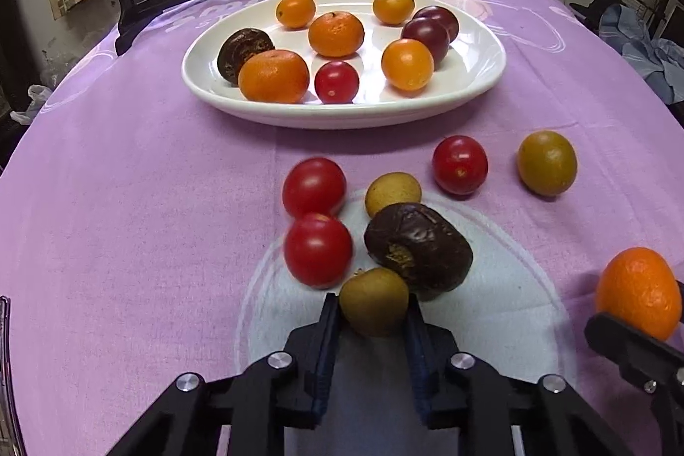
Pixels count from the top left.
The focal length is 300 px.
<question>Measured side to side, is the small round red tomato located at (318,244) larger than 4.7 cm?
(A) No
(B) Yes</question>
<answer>A</answer>
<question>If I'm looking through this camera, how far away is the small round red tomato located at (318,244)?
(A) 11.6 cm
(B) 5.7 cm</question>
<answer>A</answer>
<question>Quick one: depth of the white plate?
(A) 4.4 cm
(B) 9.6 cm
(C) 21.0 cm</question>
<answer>C</answer>
